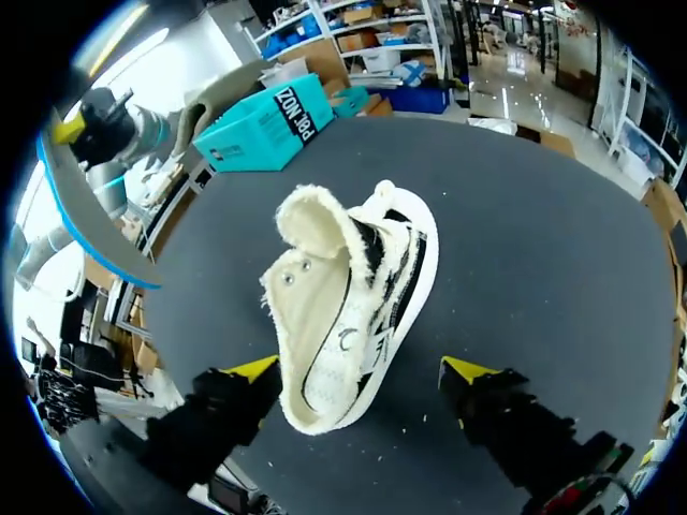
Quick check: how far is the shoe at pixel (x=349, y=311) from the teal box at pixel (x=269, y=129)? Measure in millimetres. 379mm
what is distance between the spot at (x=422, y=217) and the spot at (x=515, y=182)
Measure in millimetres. 183mm
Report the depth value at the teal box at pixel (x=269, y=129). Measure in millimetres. 348mm
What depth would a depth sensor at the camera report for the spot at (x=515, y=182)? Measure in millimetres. 249mm
